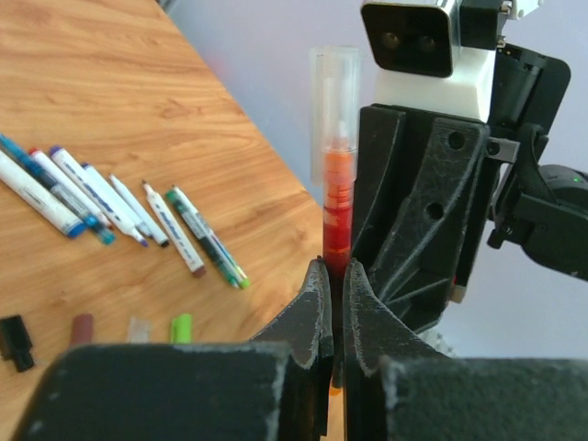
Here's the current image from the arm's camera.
Moving forward 2 cm along where it's aimed, does the hand stay short of the green cap located at (183, 322)?
(1) Yes
(2) No
1
how much left or right till im lined up with the green cap located at (183, 322)
(1) right by 13 cm
(2) left by 13 cm
2
